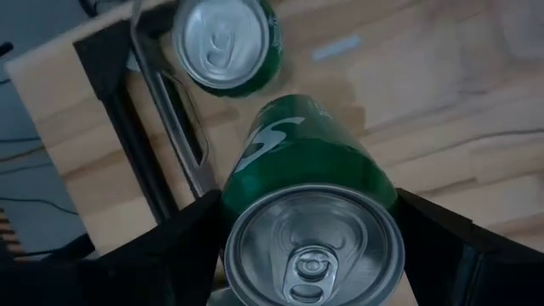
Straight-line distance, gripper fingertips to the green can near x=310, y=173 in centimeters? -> ~3.8 cm
